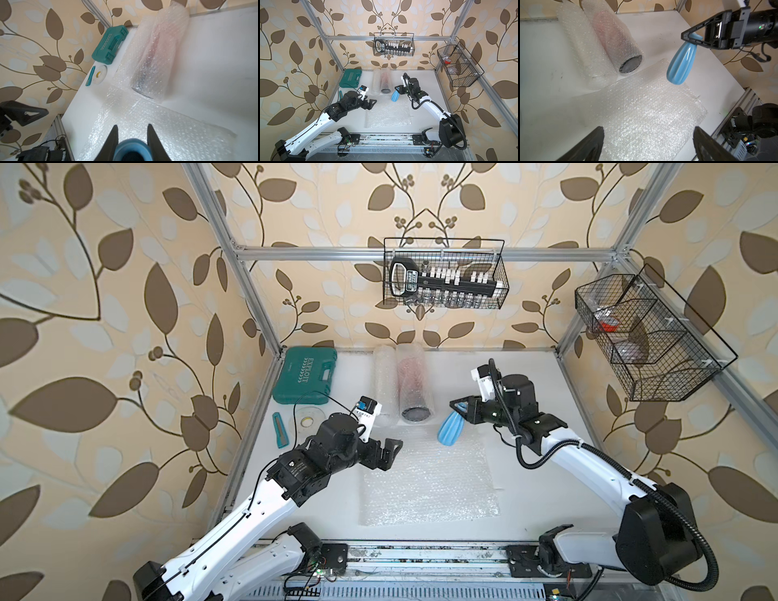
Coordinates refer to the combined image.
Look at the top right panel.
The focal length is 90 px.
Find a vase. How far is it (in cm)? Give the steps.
Location: (680, 65)
Edge pixels: (672, 58), (692, 67)
Size in the image = √((692 − 672)² + (67 − 58)²) = 22 px
Physical size ≈ 5.5 cm
Depth = focal length × physical size ÷ size in the image = 90 × 5.5 ÷ 22 = 22.5 cm
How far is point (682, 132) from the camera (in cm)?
32.4
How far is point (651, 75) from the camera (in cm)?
38.9
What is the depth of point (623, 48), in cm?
28.4
